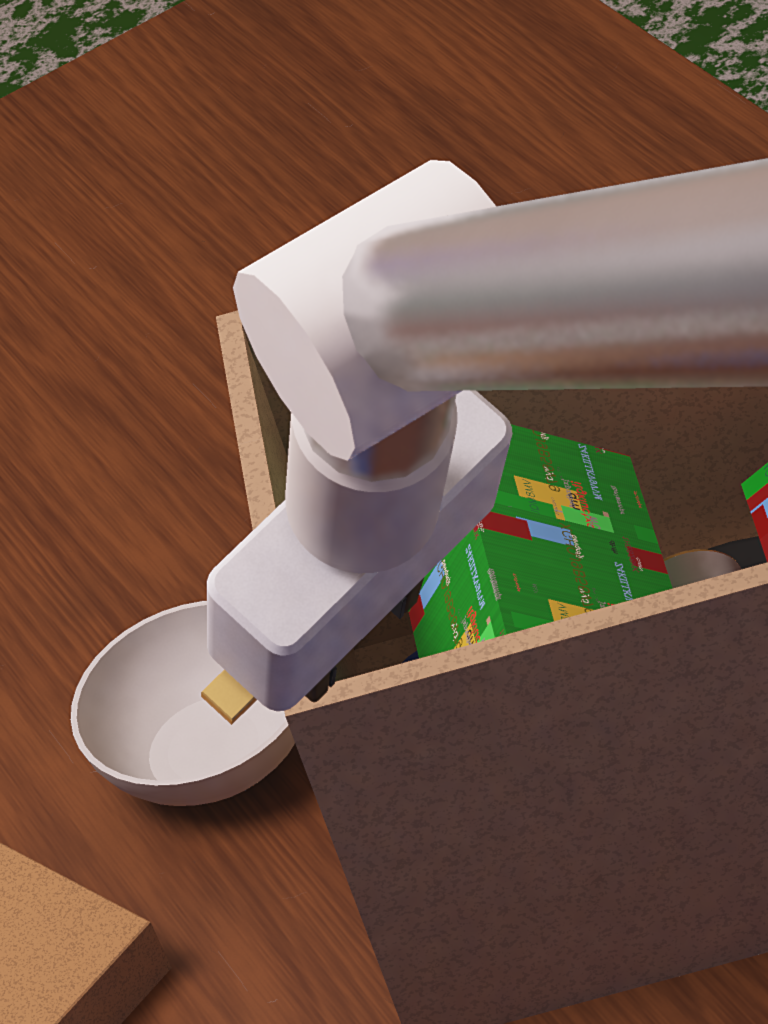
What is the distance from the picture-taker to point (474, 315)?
2.184 ft

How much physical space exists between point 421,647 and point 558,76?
0.623 m

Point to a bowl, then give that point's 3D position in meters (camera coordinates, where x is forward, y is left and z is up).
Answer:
(168, 719), at (1.443, 0.108, -0.104)

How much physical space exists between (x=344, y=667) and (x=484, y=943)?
0.177 metres

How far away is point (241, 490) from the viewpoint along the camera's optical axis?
1.563m

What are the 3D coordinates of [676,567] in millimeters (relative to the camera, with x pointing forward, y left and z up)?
(1332, -135, -26)

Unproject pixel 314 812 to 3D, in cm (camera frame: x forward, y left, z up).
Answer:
(138.1, 3.3, -14.4)

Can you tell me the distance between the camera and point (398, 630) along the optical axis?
4.745 feet

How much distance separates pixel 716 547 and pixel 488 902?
0.917ft

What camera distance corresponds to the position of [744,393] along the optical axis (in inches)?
54.25

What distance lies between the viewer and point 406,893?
3.935ft

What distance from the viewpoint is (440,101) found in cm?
178.5

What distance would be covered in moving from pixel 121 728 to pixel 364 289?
72.1cm

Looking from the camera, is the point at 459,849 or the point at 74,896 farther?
the point at 74,896

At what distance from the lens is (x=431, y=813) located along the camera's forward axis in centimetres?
117.0

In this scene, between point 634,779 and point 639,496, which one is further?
point 639,496

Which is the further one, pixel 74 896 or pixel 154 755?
pixel 154 755

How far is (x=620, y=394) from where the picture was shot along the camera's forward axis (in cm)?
136.7
